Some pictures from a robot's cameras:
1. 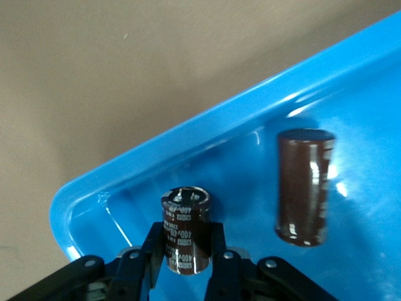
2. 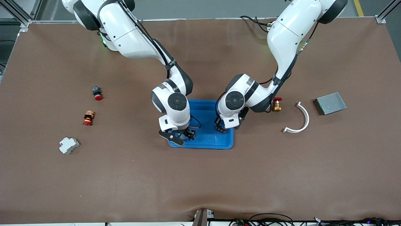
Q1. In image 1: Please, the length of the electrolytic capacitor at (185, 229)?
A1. ~0.051 m

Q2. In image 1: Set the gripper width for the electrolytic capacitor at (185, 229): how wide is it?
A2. ~0.027 m

